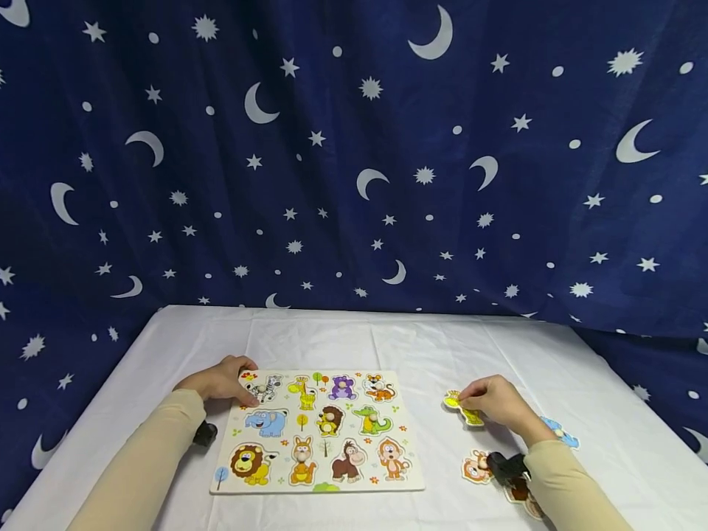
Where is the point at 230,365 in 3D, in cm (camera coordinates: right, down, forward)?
(-21.4, 19.1, 57.3)

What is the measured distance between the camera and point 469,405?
0.573 m

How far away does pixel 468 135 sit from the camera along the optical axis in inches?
22.14

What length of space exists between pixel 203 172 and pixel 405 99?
372 mm

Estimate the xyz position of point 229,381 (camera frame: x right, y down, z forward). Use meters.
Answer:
(-0.201, 0.207, 0.536)

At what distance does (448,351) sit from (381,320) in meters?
0.169

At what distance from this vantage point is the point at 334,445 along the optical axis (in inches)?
20.58

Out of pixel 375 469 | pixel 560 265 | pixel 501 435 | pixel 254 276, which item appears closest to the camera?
pixel 375 469

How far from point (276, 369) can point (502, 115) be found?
0.629 meters

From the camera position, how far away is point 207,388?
483mm

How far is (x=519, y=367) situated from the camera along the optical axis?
0.717 m

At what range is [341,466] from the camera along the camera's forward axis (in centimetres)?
49.7

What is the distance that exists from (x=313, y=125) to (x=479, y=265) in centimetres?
45.9

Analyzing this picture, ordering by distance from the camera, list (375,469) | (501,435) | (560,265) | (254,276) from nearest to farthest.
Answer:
(375,469), (501,435), (560,265), (254,276)

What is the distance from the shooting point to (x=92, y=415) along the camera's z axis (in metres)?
0.523

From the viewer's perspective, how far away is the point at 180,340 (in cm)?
68.8

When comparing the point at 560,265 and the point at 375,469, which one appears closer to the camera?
the point at 375,469

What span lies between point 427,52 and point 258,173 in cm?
33.8

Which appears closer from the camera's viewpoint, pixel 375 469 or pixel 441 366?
pixel 375 469

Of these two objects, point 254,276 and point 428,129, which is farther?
point 254,276

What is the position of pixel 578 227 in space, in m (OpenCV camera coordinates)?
(0.393, -0.074, 0.614)

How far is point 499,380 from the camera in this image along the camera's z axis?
0.553 metres

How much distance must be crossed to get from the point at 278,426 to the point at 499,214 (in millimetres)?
574
